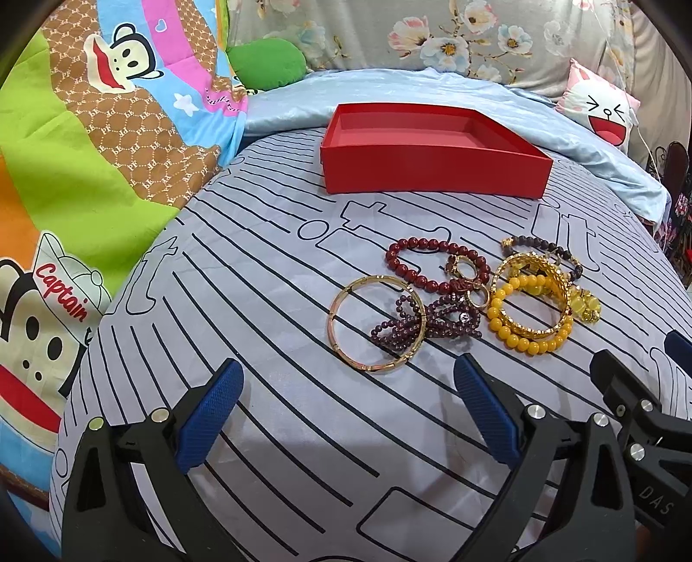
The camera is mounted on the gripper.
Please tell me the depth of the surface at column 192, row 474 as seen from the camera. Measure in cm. 9.0 cm
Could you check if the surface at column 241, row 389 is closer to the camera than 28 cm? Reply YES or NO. YES
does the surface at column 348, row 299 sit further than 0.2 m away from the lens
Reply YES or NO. NO
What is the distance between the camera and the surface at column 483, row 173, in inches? 8.4 in
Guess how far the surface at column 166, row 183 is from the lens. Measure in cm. 29.6 cm
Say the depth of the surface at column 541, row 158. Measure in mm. 190 mm
